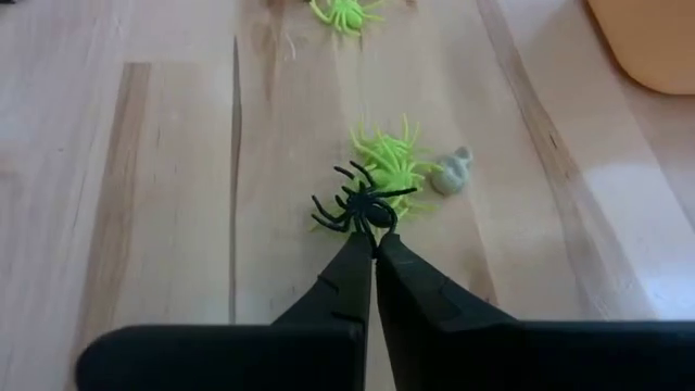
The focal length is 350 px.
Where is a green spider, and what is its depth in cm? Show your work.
Position in the image: (345, 16)
Endpoints: (319, 17), (381, 17)
Span in pixels = 381 - 319 = 62 px
Physical span: about 2.9 cm
Distance = focal length * physical span / span in pixels = 350 * 2.9 / 62 = 16.4 cm
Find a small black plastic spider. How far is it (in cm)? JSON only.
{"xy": [367, 210], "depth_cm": 12.2}
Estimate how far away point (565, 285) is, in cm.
12.2
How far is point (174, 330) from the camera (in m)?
0.035
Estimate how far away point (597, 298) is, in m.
0.121
